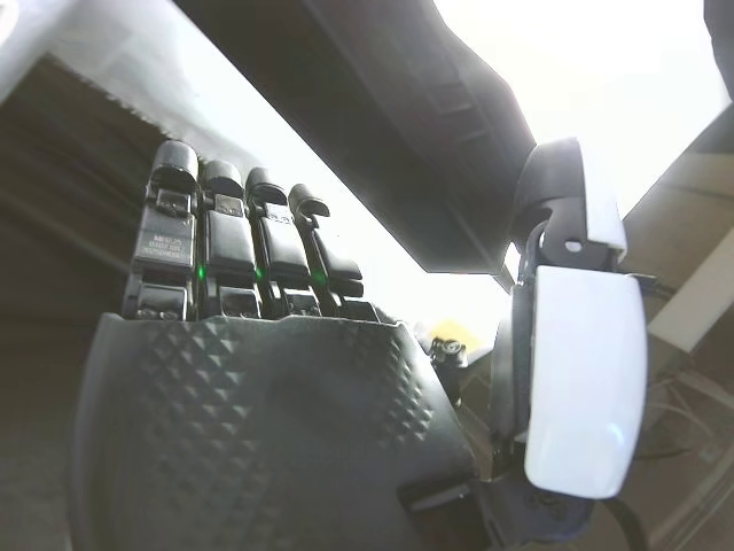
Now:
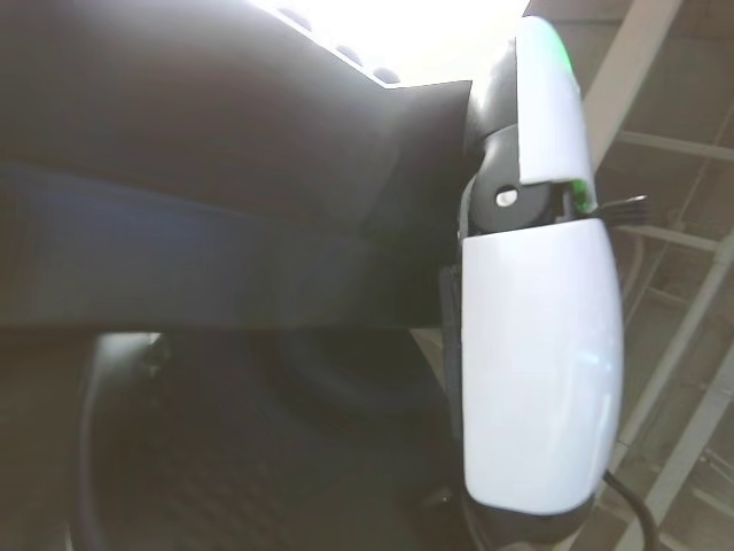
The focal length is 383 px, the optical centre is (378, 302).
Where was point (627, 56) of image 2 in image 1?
out of view
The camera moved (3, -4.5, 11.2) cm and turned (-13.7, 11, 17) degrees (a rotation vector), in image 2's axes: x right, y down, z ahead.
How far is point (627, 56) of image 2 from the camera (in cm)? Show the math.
Same point in image 1: out of view, so can't triangulate
Depth by eye ≈ 171.5 cm
